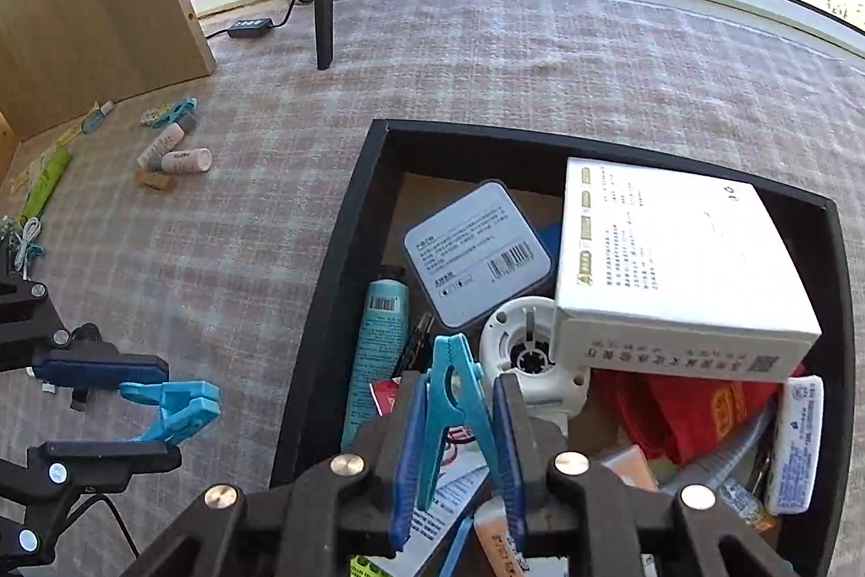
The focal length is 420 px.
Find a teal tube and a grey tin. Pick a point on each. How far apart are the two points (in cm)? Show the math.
Teal tube: at (379, 346), depth ≈ 22.1 cm
Grey tin: at (479, 250), depth ≈ 22.5 cm
Difference in the image plane ≈ 7.4 cm
Depth difference = 22.5 − 22.1 = 0.4 cm
Total distance = √(difference in the image plane² + depth difference²) = √(7.4² + 0.4²) = 7.4 cm
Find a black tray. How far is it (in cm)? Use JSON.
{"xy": [321, 325], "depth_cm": 21.0}
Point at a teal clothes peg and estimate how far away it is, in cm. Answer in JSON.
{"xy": [456, 407], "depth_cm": 11.6}
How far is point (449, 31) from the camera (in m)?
0.345
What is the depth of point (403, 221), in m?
0.271
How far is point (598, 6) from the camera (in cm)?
34.6
